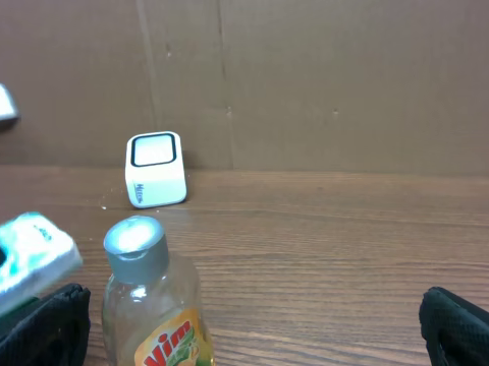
### To be horizontally centred in the wrist-camera photo, does the white barcode scanner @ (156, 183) need to move right or left?
Right.

### is a 21 centimeters opening between the fingers too small for the white barcode scanner?
No.

### Using the white barcode scanner as the baseline, is the bottle farther from the camera or closer to it?
Closer.

